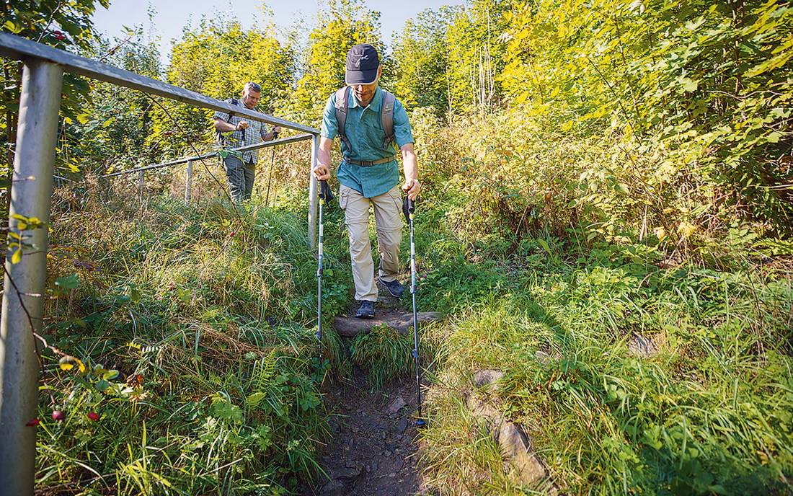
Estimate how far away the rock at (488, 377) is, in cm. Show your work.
Endpoints: (473, 378), (503, 375)
Actual span ≈ 21.0 cm
Apparent span = √((503 − 473)² + (378 − 375)²) = 30 px
Focal length ≈ 380 px
Depth = focal length × actual span / apparent span = 380 × 21.0 / 30 = 266.0 cm
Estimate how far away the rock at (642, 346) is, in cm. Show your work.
Endpoints: (628, 345), (656, 345)
Actual span ≈ 18.9 cm
Apparent span = 656 − 628 = 28 px
Depth = focal length × actual span / apparent span = 380 × 18.9 / 28 = 256.5 cm
